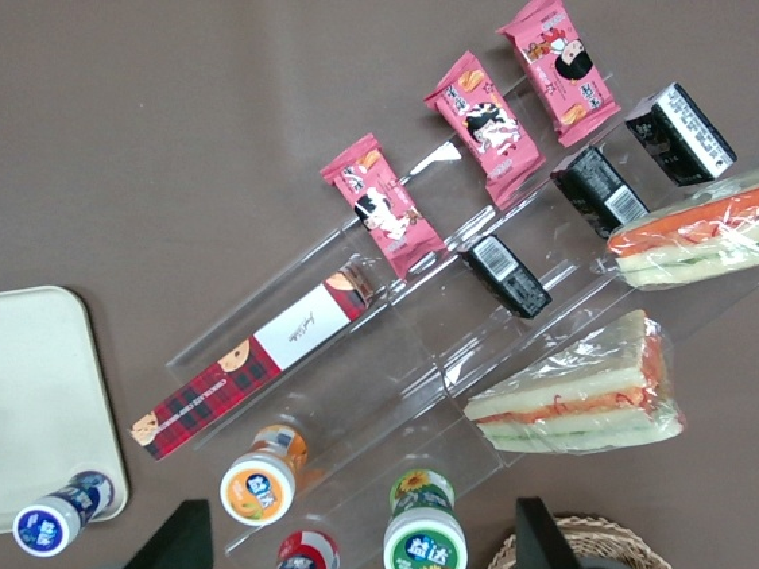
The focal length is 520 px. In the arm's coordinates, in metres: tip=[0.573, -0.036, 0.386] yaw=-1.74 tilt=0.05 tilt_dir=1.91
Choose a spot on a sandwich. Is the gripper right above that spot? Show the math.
Sandwich: at (724, 227)
Where the gripper would land: (409, 318)
Gap right in the picture: about 0.204 m
Gap up in the picture: about 0.085 m
Picture right, in the arm's axes = (cos(yaw), sin(yaw)) = (cos(-1.74), sin(-1.74)) = (-0.168, -0.986)
Picture up, in the arm's axes = (-sin(yaw), cos(yaw)) = (0.986, -0.168)
Move = gap right * picture right + gap up * picture up = 0.204 * (-0.168, -0.986) + 0.085 * (0.986, -0.168) = (0.050, -0.215) m
Target = tip + move = (0.573, -0.036) + (0.050, -0.215) = (0.623, -0.251) m
Length of the move = sqrt(0.050^2 + (-0.215)^2) = 0.221 m
Lined up (within 0.02 m)? 0.221 >= 0.02, so no
